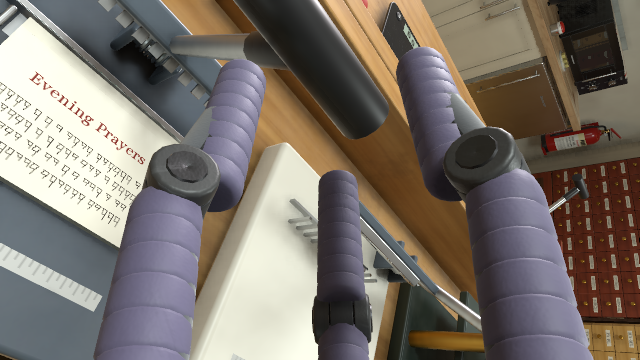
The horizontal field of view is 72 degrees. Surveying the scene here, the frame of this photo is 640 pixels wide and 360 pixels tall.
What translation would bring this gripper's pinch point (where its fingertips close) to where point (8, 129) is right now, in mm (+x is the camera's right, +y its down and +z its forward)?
(-208, -21, 159)

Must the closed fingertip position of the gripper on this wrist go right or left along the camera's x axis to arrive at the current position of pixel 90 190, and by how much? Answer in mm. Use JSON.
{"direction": "left", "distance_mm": 172}

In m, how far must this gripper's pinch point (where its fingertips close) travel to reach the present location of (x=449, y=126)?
0.043

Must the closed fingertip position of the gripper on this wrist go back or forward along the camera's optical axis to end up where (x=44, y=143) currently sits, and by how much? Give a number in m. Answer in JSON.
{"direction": "forward", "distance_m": 0.174}

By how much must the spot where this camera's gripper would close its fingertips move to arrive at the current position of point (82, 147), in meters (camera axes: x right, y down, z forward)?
(-0.179, -0.011, 0.194)

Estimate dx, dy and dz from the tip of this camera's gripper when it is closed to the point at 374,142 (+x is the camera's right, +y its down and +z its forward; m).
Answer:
(0.073, -0.041, 0.495)

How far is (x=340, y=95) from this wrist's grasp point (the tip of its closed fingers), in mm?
48

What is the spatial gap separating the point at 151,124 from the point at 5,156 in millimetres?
111

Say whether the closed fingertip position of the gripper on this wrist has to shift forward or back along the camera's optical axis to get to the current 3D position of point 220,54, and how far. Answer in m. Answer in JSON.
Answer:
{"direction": "forward", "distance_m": 0.109}

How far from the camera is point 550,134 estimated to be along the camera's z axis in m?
3.410

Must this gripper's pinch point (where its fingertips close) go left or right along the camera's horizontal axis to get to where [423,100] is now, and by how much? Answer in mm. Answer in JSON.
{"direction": "right", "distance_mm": 20}

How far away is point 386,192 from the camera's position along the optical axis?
0.714 metres

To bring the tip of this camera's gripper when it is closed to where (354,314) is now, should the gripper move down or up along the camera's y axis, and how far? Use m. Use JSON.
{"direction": "down", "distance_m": 0.050}

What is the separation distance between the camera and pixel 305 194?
0.507 meters

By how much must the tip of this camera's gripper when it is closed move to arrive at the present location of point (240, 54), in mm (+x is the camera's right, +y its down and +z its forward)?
(-43, -49, 87)

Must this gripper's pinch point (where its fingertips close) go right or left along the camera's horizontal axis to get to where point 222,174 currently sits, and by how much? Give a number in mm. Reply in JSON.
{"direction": "left", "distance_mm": 24}

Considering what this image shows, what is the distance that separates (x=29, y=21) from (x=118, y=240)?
6.57 inches

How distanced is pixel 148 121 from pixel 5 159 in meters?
0.110

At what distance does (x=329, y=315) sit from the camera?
123 mm

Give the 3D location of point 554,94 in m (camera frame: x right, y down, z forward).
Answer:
(1.334, -0.487, 2.505)
